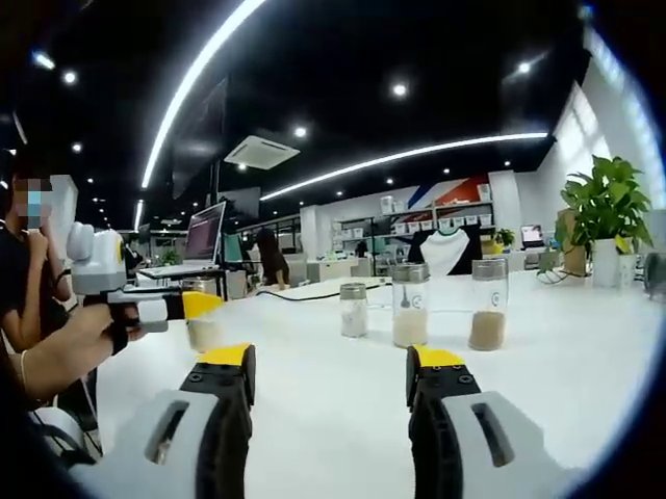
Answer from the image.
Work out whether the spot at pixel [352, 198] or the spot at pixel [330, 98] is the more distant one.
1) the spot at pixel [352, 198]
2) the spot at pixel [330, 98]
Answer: 1
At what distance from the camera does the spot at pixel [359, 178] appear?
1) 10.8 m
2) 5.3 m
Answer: 2
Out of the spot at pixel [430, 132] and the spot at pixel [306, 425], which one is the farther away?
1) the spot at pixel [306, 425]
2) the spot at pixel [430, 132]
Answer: 2
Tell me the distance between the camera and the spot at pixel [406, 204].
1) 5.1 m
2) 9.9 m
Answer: 1
